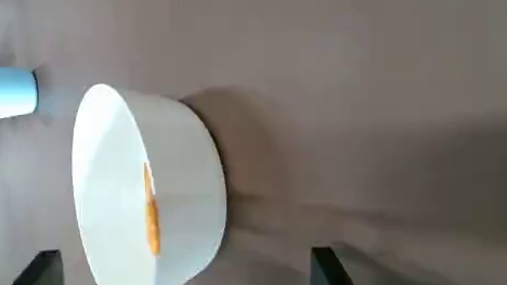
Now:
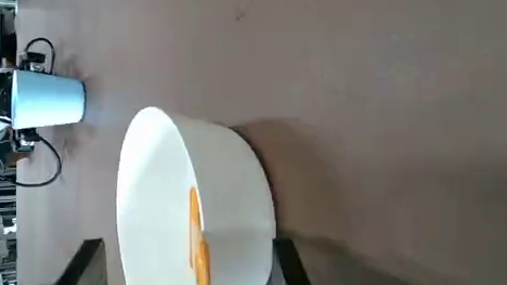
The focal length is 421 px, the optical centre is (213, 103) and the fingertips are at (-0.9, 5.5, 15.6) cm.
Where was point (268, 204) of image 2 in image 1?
[217, 171]
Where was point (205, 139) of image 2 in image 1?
[154, 113]
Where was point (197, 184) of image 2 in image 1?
[148, 159]
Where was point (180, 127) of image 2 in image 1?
[129, 102]
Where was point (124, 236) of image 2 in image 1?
[82, 220]
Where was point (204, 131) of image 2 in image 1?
[153, 105]
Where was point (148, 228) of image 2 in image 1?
[105, 208]
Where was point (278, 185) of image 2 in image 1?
[226, 152]
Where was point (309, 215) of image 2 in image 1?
[255, 176]
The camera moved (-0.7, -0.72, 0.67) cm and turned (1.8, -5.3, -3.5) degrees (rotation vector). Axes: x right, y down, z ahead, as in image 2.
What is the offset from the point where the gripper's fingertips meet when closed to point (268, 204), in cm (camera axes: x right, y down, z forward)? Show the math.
In image 1: (217, 171)
Lens distortion: small
Without the rotation = (217, 171) rotated by (-1.8, 5.3, 3.5) degrees = (252, 186)
Shift in y = 186 - 204 = -18 px
Pixels from centre = 186 - 103 = 83 px
Depth = (focal length × move down - pixels from centre × move ahead) / shift = (421 × (-0.72) - 83 × 0.67) / (-18) = (-303.12 - 55.61) / (-18) = -358.73 / (-18) = 19.9 cm
Right of the camera = (x - centre x) × depth / focal length = (268 - 213) × 19.9 / 421 = 2.6 cm
Down from the camera = (y - centre y) × depth / focal length = (204 - 103) × 19.9 / 421 = 4.8 cm
From the fingertips = (right, down, depth) - fingertips = (2.6, 4.8, 19.9) - (-0.9, 5.5, 15.6) = (3.5, -0.7, 4.3) cm
Is that point where the fingertips would close? no
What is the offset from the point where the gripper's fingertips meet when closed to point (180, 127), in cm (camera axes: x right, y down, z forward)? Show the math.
In image 1: (129, 102)
Lens distortion: small
Without the rotation = (129, 102) rotated by (-1.8, 5.3, 3.5) degrees = (169, 111)
Shift in y = 111 - 127 = -16 px
Pixels from centre = 111 - 103 = 8 px
Depth = (focal length × move down - pixels from centre × move ahead) / shift = (421 × (-0.72) - 8 × 0.67) / (-16) = (-303.12 - 5.36) / (-16) = -308.48 / (-16) = 19.3 cm
Right of the camera = (x - centre x) × depth / focal length = (180 - 213) × 19.3 / 421 = -1.5 cm
Down from the camera = (y - centre y) × depth / focal length = (127 - 103) × 19.3 / 421 = 1.1 cm
From the fingertips = (right, down, depth) - fingertips = (-1.5, 1.1, 19.3) - (-0.9, 5.5, 15.6) = (-0.6, -4.4, 3.7) cm
Is that point where the fingertips would close? no
